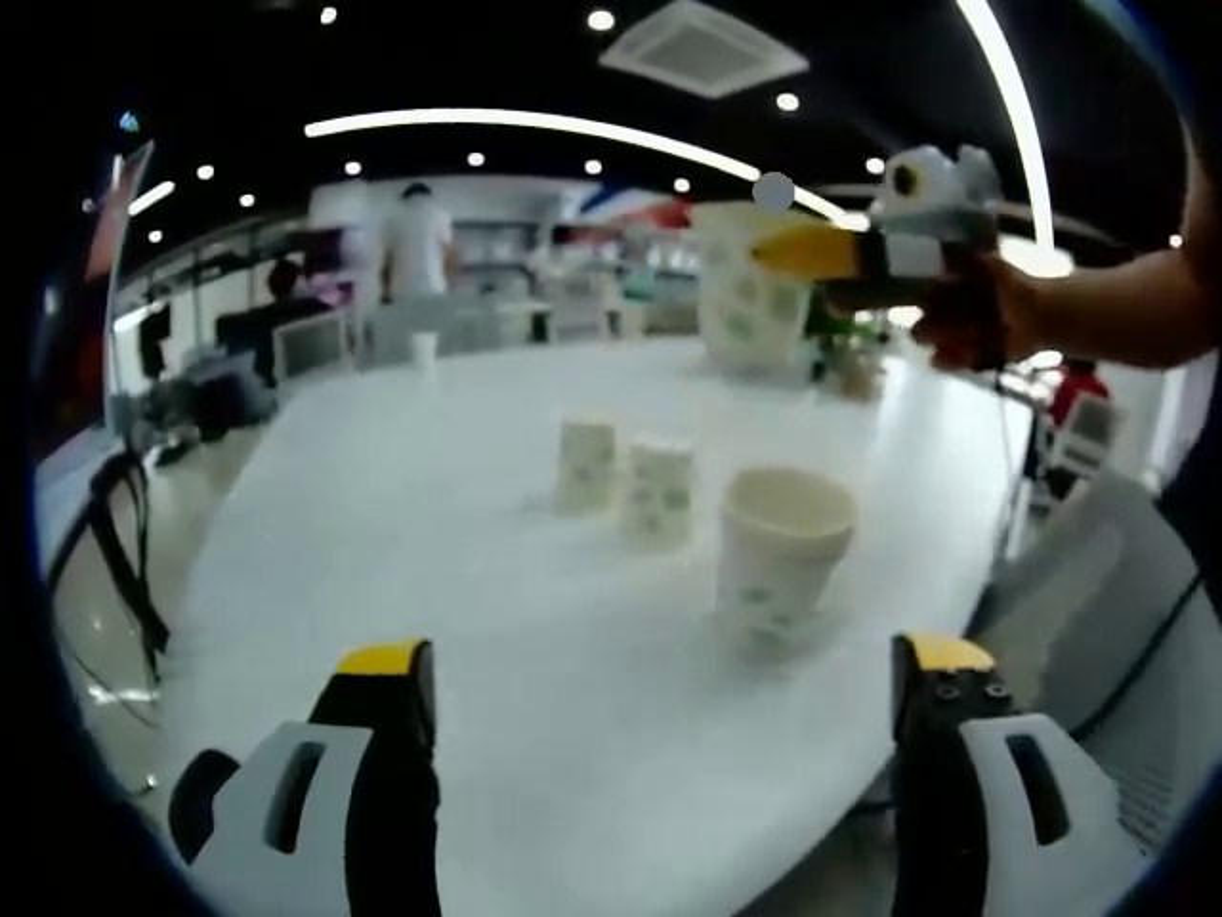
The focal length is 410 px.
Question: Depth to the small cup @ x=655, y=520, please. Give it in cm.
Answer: 31.8

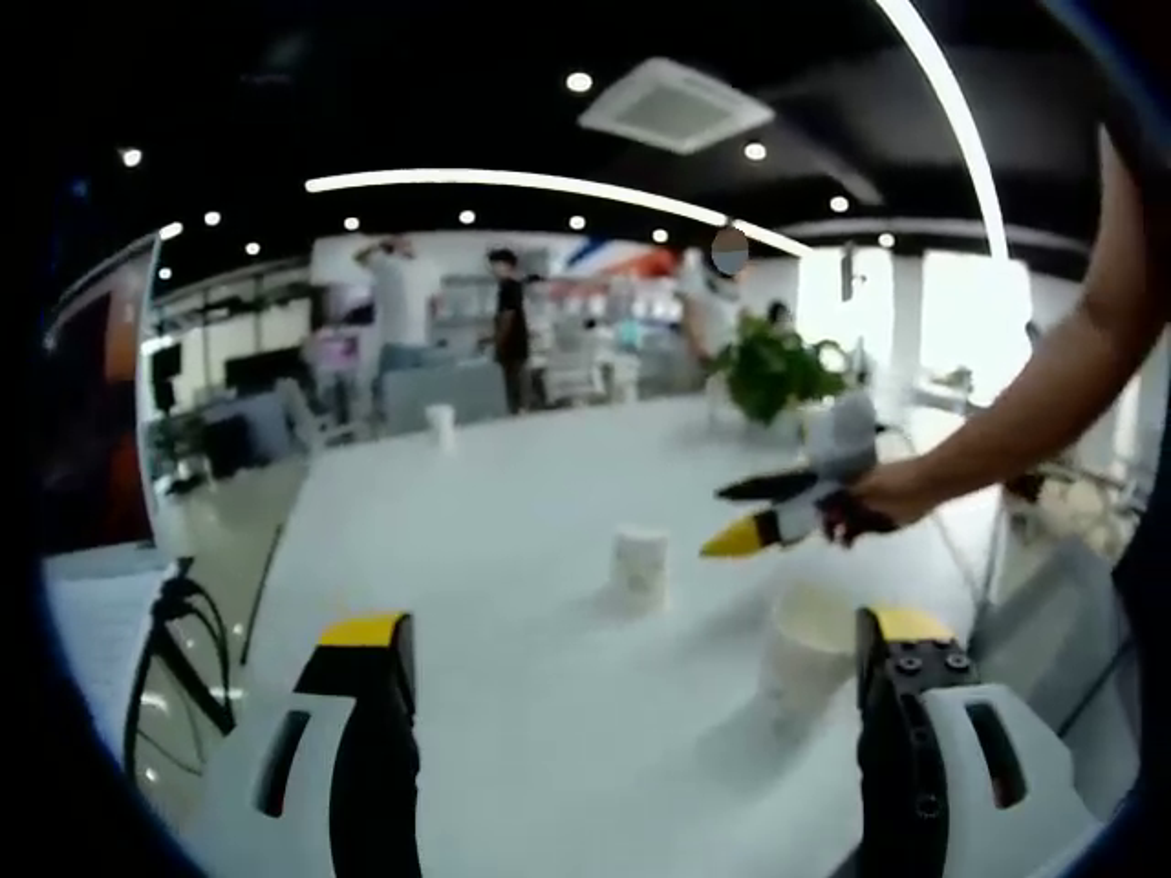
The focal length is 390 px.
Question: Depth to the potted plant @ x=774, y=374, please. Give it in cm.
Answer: 81.7

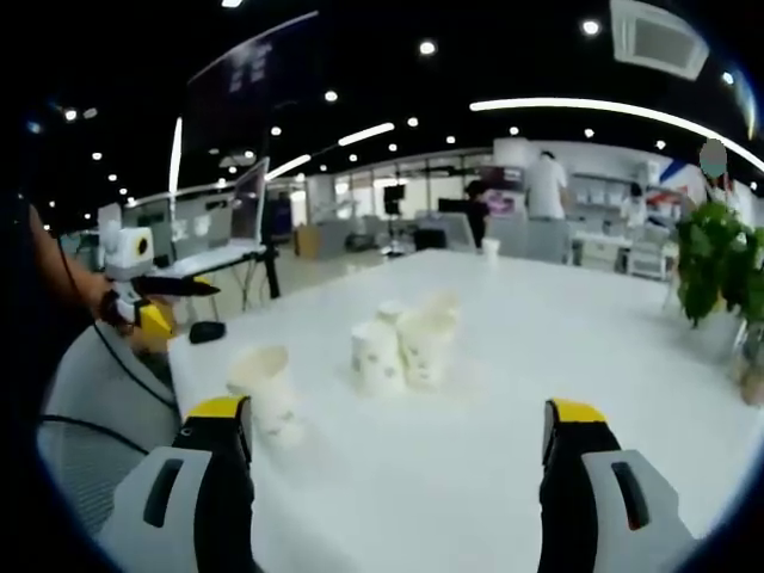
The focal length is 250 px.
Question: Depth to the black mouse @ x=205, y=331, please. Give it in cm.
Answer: 43.0

